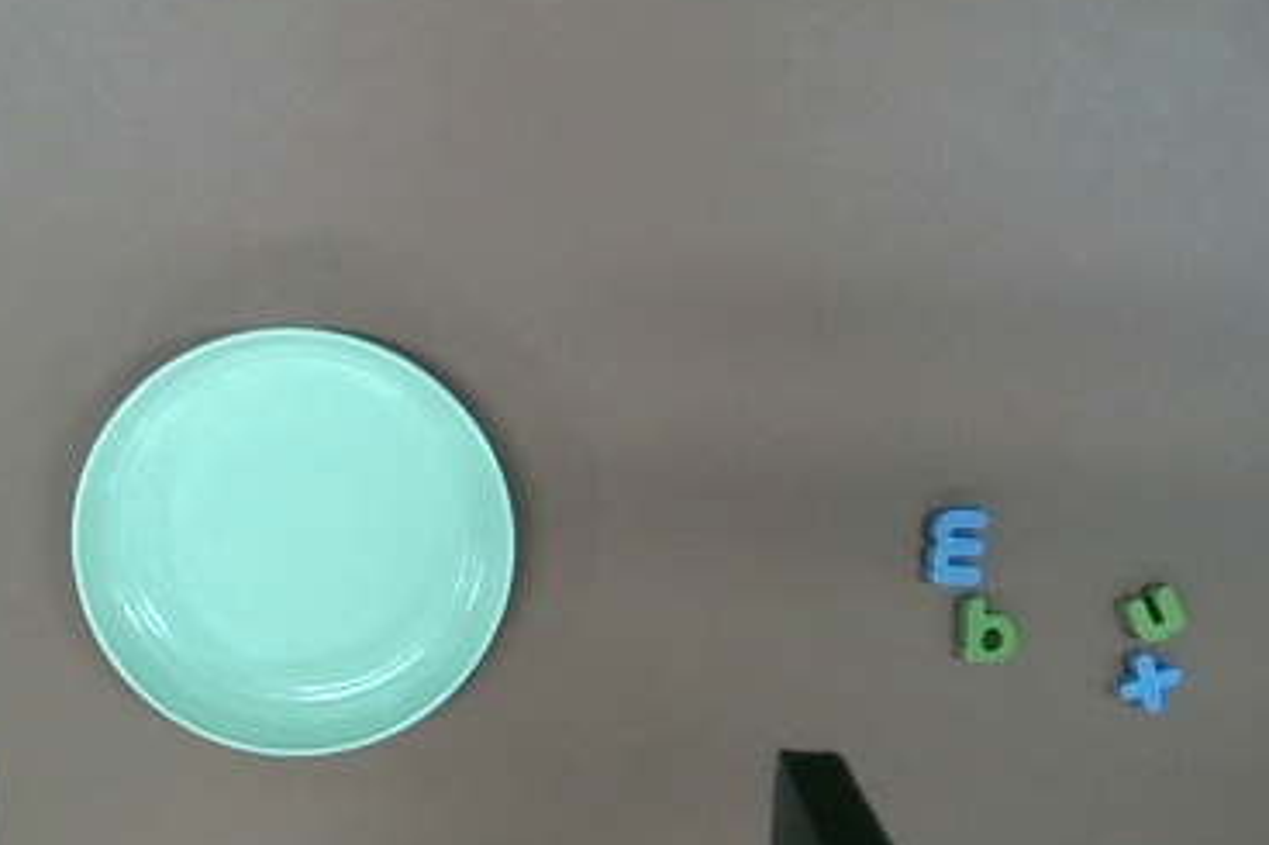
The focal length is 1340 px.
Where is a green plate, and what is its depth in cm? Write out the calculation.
Location: (294, 512)
Edges: (74, 541), (512, 541)
Size in pixels = 512 − 74 = 438 px
Physical size ≈ 19.9 cm
Depth = focal length × physical size ÷ size in pixels = 1340 × 19.9 ÷ 438 = 60.9 cm
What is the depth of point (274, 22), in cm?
60.0
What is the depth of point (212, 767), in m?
0.644
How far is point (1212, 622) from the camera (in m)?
0.646
